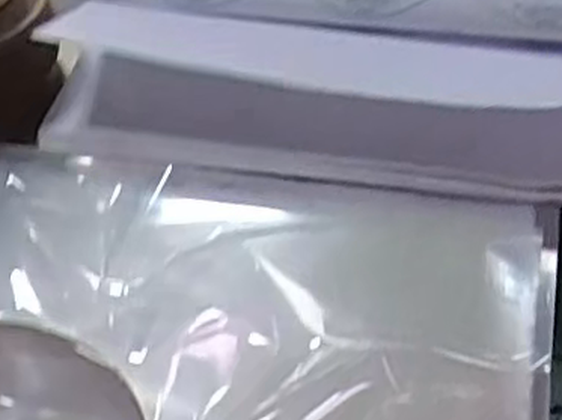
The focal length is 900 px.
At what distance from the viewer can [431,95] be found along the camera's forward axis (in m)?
0.667

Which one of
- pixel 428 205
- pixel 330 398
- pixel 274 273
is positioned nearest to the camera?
pixel 330 398

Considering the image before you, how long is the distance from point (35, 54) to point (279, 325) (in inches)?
11.90

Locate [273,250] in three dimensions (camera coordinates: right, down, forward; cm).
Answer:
(-0.5, 2.8, 61.1)

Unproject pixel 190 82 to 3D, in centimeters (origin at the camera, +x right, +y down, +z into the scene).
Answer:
(-6.8, -9.6, 67.5)

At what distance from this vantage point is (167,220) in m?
0.645

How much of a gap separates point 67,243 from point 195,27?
0.220 m

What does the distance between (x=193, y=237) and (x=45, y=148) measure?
6.48 inches

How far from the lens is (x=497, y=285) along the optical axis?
1.937 ft

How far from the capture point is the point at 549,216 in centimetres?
64.3

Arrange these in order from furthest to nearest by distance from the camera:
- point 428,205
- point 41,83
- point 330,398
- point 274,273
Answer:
point 41,83 > point 428,205 > point 274,273 > point 330,398

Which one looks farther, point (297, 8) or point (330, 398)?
point (297, 8)

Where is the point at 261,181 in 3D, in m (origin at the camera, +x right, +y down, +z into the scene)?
(-0.015, -0.022, 0.676)

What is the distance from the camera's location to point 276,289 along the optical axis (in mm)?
579

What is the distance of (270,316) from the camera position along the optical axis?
55.7 centimetres

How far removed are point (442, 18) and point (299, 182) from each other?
221mm

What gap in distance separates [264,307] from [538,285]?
0.182 metres

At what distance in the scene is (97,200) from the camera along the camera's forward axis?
0.671 meters

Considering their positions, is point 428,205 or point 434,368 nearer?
point 434,368

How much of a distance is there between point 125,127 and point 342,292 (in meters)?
0.229

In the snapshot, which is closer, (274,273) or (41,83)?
(274,273)

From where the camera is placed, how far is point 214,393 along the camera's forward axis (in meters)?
0.511

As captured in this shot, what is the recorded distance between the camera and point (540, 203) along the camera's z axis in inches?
25.70
